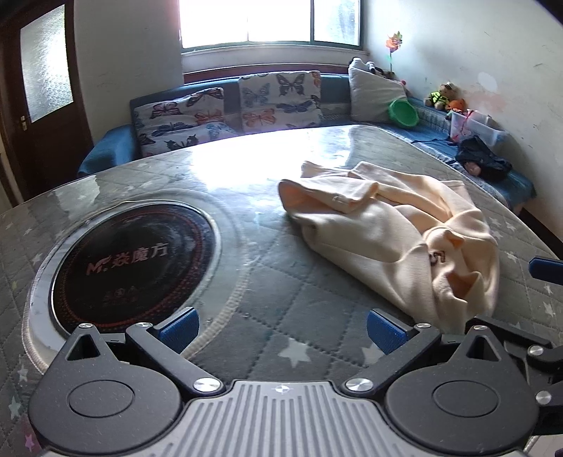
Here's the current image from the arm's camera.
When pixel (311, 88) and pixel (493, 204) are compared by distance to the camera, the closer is pixel (493, 204).
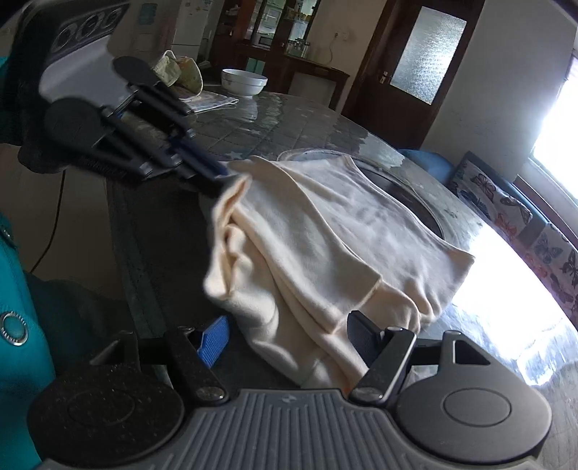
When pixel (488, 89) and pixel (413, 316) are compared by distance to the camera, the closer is pixel (413, 316).
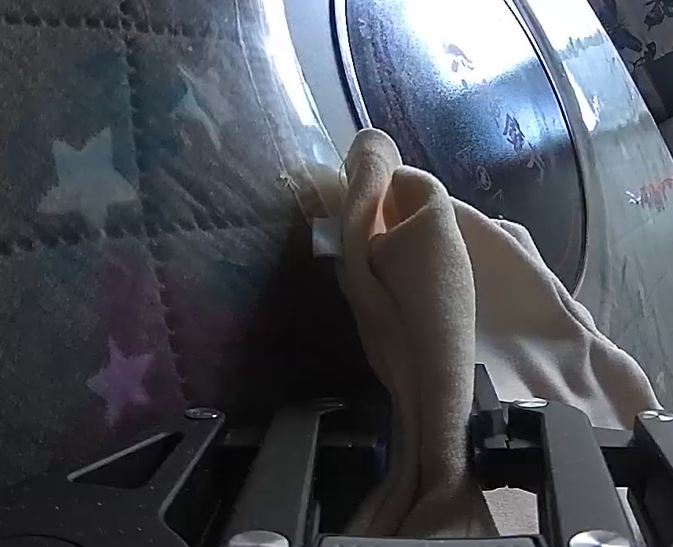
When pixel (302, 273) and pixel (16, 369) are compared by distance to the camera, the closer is pixel (16, 369).
